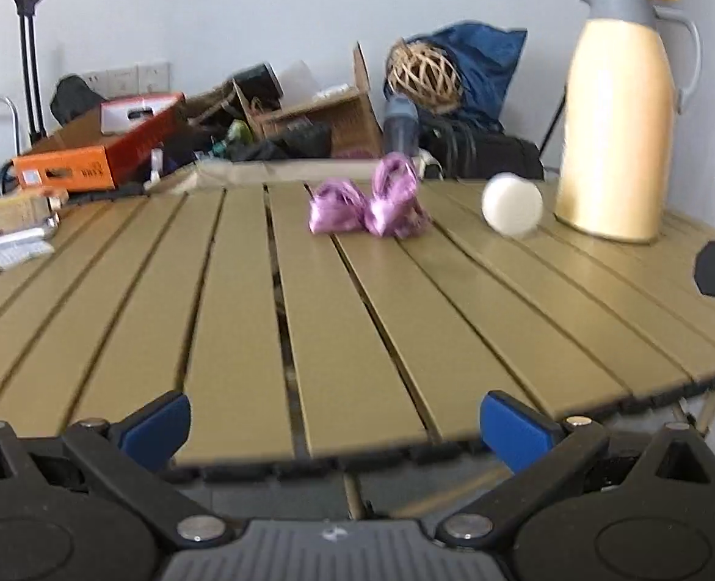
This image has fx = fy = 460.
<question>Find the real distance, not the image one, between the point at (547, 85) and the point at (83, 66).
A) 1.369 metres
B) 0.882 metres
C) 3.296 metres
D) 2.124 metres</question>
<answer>A</answer>
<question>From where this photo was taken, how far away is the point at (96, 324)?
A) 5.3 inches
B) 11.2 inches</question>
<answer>B</answer>
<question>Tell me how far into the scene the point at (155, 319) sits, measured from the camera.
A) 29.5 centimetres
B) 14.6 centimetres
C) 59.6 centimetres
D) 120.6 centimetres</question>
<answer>A</answer>
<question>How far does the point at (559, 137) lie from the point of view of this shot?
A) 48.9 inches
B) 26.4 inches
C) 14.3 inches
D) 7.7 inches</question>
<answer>A</answer>
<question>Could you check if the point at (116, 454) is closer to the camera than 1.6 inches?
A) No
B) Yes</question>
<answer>A</answer>
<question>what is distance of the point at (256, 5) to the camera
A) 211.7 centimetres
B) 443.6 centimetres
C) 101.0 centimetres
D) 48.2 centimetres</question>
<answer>C</answer>
